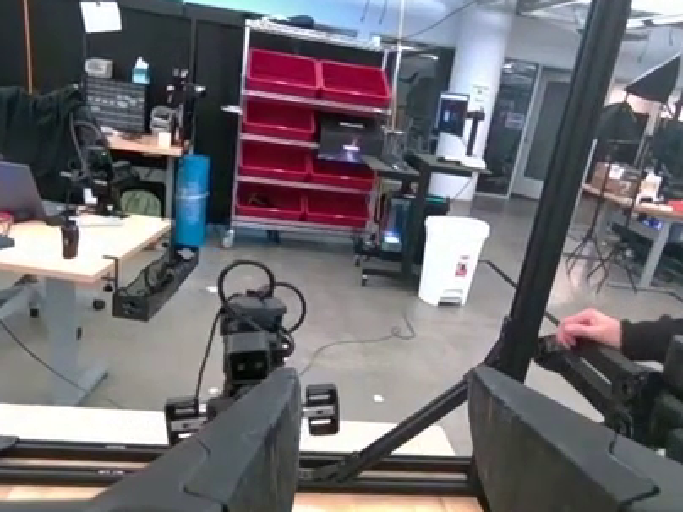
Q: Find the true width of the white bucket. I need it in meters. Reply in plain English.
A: I'd estimate 0.37 m.
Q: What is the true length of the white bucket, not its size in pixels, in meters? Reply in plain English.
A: 0.64 m end to end.
